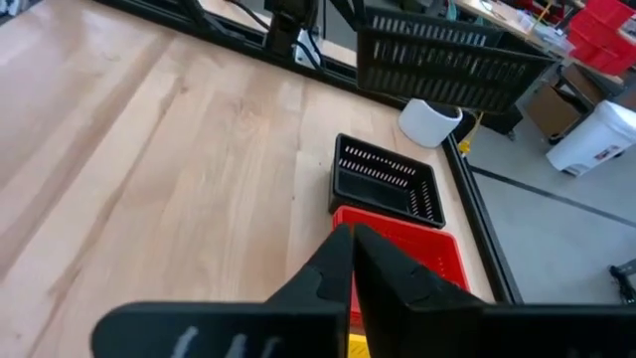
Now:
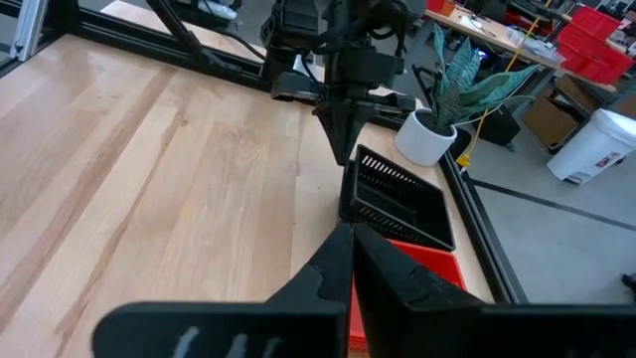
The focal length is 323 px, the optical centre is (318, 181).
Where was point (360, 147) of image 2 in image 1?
moved
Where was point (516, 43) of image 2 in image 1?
[526, 28]
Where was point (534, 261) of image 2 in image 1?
[525, 249]
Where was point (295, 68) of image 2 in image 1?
[300, 39]
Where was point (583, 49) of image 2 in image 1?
[594, 38]
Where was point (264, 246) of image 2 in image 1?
[262, 219]
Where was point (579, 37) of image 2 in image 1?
[591, 25]
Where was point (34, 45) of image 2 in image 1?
[25, 0]
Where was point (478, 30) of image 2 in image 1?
[488, 12]
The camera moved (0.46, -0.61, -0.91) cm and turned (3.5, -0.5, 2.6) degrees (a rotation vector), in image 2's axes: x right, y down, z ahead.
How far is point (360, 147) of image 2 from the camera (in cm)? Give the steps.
In image 1: it moved, so can't triangulate
Estimated depth: about 44.5 cm
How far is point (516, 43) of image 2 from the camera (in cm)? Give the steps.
In image 1: (526, 28)
Lens distortion: small
Corrected for the turn = (526, 28) rotated by (-3.5, 0.5, -2.6) degrees = (518, 42)
Shift in x = 518 - 516 = 2 px, too small to triangulate
Estimated depth: about 228.1 cm
